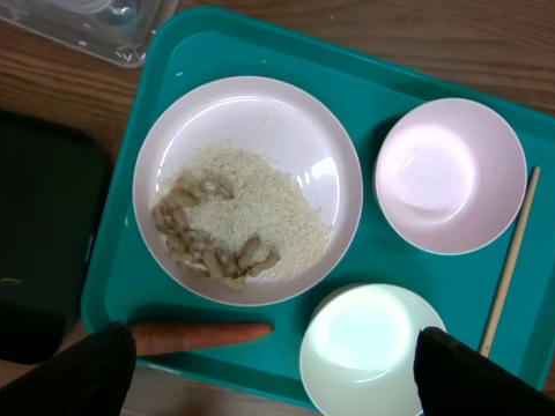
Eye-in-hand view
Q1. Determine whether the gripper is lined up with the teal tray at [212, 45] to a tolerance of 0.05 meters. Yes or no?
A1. No.

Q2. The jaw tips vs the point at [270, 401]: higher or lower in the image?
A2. Higher.

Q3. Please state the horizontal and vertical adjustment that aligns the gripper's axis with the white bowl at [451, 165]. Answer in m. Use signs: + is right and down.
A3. 0.153, 0.037

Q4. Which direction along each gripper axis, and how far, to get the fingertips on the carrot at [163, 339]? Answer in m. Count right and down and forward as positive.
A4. -0.090, 0.155, 0.154

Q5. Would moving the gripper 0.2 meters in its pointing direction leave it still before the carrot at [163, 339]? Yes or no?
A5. No.

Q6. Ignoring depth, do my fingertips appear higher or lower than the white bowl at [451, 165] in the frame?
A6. Lower.

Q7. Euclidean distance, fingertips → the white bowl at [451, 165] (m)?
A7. 0.286

